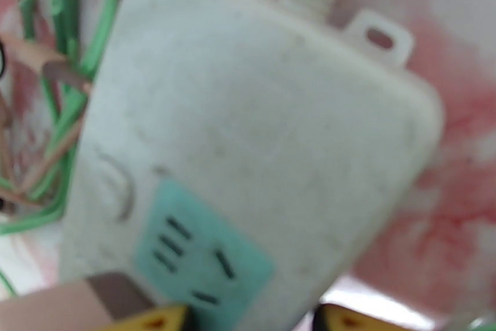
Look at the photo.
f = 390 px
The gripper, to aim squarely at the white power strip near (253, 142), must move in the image up.
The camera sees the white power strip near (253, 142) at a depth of 0.074 m.
